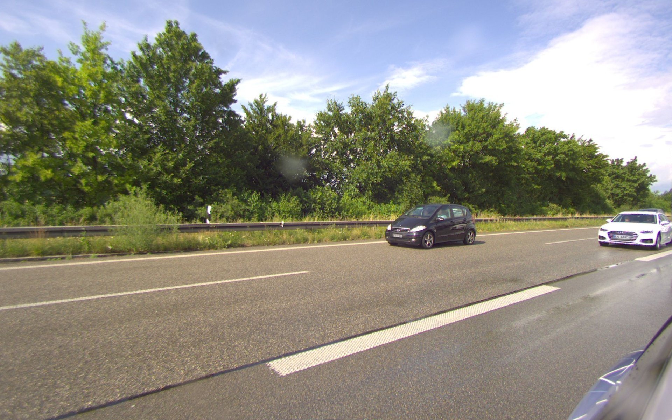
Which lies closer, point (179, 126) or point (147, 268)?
point (147, 268)

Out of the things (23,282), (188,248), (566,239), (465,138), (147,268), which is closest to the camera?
(23,282)

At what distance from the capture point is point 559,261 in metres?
9.40

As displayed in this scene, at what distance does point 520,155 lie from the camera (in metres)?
28.7

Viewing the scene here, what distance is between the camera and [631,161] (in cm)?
5170

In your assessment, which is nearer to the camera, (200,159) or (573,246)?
(573,246)

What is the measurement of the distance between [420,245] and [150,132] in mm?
11796

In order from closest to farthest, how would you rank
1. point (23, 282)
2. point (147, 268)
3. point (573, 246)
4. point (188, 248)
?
1. point (23, 282)
2. point (147, 268)
3. point (188, 248)
4. point (573, 246)

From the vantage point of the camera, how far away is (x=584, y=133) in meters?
36.1

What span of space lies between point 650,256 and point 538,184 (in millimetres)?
24789

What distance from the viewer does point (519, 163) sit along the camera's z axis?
92.3ft

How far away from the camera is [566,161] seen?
3539 centimetres

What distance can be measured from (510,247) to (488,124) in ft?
58.3

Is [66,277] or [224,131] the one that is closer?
[66,277]

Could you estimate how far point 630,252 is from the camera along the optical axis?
454 inches

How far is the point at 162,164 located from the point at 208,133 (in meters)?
2.84

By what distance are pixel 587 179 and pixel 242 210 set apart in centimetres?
3722

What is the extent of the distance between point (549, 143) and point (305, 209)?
89.8ft

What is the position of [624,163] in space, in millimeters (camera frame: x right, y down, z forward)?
(45837, -6324, 54274)

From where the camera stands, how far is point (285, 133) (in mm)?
20377

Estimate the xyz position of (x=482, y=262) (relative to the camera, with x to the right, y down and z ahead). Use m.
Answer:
(3.89, 1.41, 8.95)

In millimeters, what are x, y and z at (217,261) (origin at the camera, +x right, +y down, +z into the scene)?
(-2833, 1330, 8657)

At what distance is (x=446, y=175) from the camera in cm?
2789
